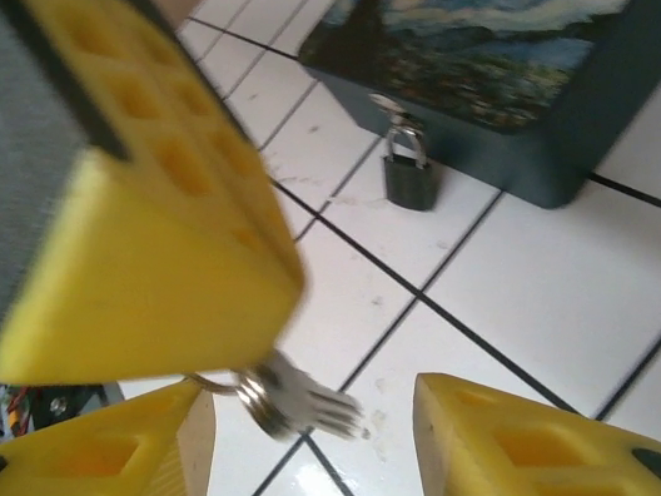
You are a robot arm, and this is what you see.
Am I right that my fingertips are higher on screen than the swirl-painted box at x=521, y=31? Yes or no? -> no
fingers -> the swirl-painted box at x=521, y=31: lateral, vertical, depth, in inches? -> right: 3.7 inches / up: 2.0 inches / forward: 6.4 inches
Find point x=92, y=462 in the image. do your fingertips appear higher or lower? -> higher
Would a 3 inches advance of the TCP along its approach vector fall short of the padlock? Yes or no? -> yes
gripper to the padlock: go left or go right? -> right
